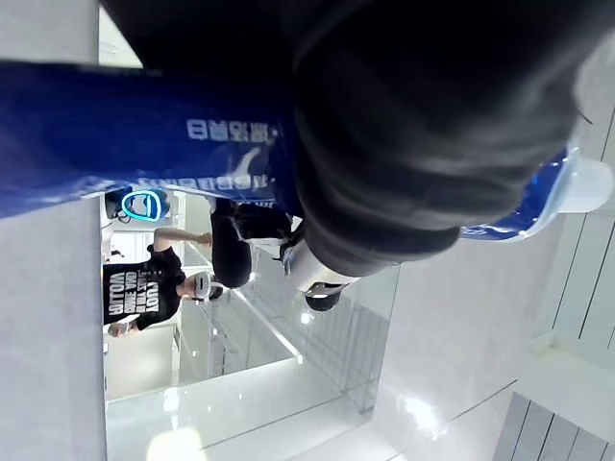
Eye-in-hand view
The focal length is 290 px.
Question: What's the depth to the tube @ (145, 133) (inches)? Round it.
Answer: 3 in

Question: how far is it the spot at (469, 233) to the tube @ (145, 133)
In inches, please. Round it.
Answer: 6 in

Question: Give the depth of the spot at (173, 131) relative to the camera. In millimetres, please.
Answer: 76 mm

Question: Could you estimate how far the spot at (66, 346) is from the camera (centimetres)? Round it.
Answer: 35 cm

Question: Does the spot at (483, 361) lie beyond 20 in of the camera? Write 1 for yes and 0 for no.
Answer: 1

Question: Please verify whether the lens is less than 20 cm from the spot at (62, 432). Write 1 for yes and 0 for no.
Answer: 0

